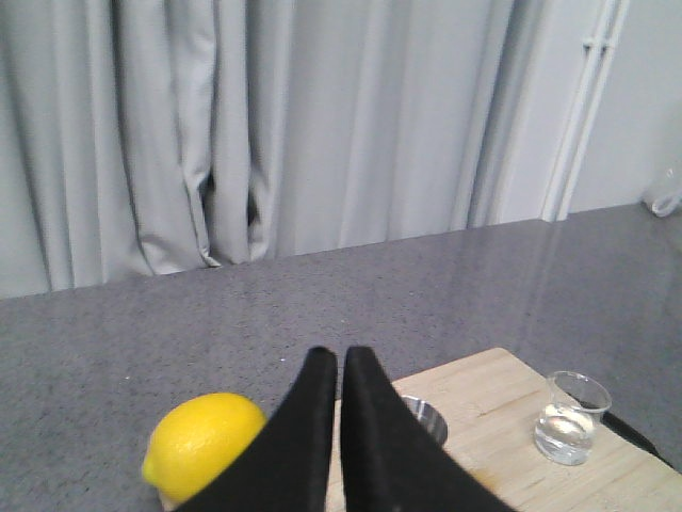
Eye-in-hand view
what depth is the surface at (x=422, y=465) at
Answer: Maybe 7.2cm.
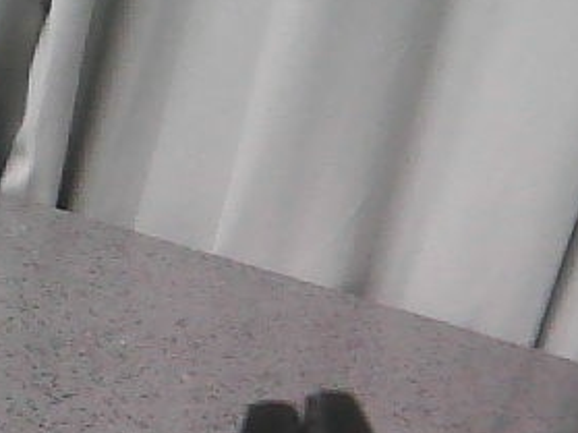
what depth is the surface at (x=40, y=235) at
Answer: Maybe 65.1cm.
